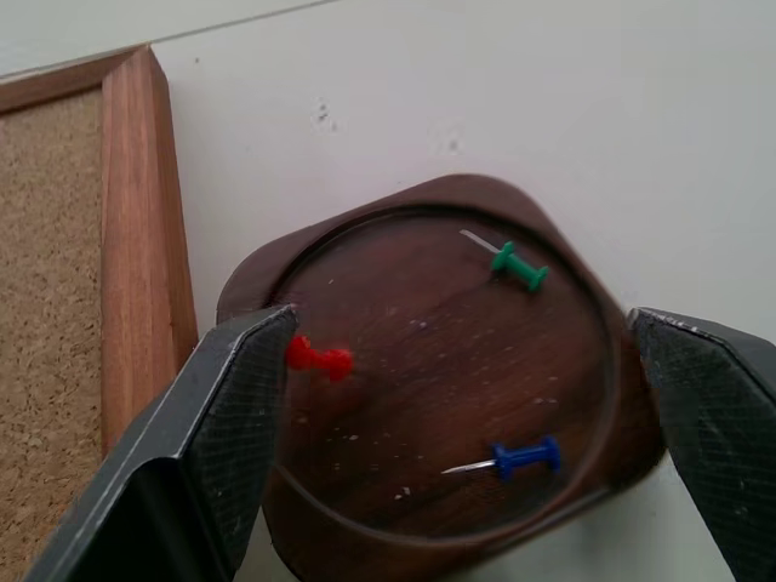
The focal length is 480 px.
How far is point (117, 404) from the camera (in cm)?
11.1
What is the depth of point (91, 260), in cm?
13.6
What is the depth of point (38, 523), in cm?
10.2
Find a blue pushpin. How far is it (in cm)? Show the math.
Position in the image: (505, 460)
Edges: (444, 471), (560, 452)
Apparent size = √((560 - 444)² + (471 - 452)²) = 118 px
Real size ≈ 2.5 cm
Depth = focal length · real size / apparent size = 480 · 2.5 / 118 = 10.2 cm
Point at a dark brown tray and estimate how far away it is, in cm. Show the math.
Position in the image: (473, 363)
Edges: (363, 207), (495, 550)
Apparent size = √((495 - 363)² + (550 - 207)²) = 368 px
Real size ≈ 9.3 cm
Depth = focal length · real size / apparent size = 480 · 9.3 / 368 = 12.1 cm
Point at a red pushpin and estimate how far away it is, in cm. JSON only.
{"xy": [300, 357], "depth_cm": 11.4}
